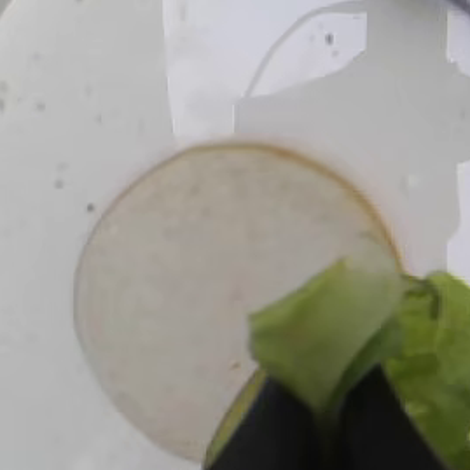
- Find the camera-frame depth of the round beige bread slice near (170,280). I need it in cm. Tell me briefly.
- Estimated at 24.0 centimetres.
